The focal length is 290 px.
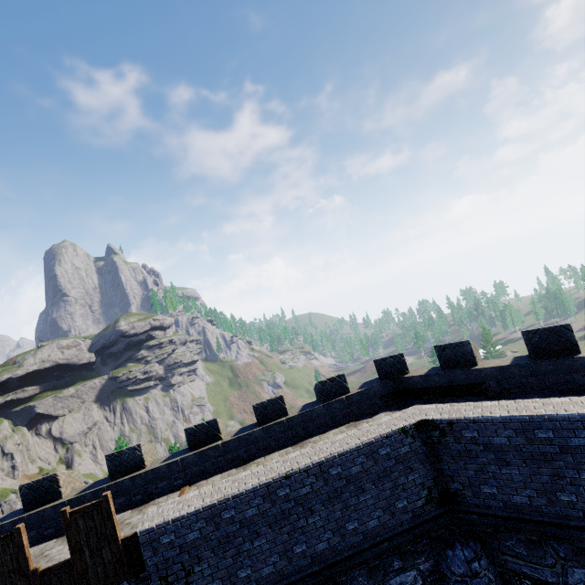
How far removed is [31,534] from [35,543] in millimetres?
341

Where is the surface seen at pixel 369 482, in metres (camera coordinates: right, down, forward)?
(2.16, 5.31, 8.20)

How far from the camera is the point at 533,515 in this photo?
728 cm

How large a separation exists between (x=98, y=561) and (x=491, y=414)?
10.9 meters

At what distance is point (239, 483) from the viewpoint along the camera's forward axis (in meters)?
8.12

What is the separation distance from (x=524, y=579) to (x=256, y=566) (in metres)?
7.32

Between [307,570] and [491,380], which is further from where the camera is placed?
[491,380]

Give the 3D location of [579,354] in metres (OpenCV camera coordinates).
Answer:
(9.44, 2.03, 9.64)

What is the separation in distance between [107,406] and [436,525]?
91.9m

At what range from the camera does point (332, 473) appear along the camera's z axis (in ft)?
26.6

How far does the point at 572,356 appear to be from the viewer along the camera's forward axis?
9.59 m

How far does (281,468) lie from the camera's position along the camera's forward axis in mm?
8227

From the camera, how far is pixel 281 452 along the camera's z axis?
1156cm

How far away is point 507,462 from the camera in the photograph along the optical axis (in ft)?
24.5

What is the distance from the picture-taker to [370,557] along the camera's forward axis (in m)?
8.05

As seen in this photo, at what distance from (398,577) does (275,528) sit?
4098mm

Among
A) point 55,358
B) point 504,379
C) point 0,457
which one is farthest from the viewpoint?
point 55,358

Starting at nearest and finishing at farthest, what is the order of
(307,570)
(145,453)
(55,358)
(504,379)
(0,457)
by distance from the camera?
(307,570) < (504,379) < (145,453) < (0,457) < (55,358)

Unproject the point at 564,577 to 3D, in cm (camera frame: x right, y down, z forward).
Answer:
(695, 728, 748)

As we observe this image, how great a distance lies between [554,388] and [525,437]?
13.5 ft

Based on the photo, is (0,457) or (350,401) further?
(0,457)

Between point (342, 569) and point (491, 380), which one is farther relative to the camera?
point (491, 380)

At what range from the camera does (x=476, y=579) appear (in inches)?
312
